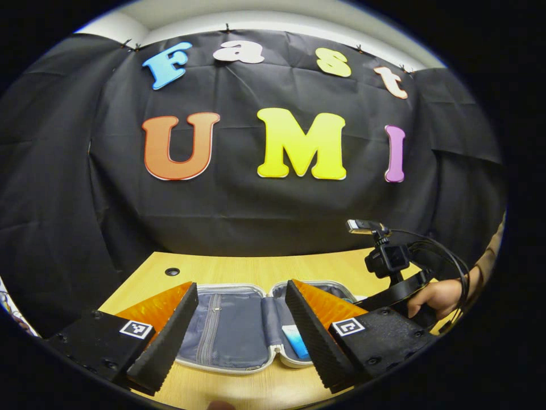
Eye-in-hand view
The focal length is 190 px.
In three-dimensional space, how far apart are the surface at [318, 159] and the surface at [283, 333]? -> 59.5 cm.
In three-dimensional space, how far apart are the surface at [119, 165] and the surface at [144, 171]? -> 11.7 cm.
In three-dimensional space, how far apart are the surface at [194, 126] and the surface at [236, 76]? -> 28.9 cm.
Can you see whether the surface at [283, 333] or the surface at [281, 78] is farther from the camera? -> The surface at [281, 78].
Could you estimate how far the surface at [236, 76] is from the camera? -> 52.8 cm.
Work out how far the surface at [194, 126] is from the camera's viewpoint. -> 54.9 cm.
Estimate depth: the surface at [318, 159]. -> 62.5 cm.
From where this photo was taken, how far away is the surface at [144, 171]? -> 53.6 cm.
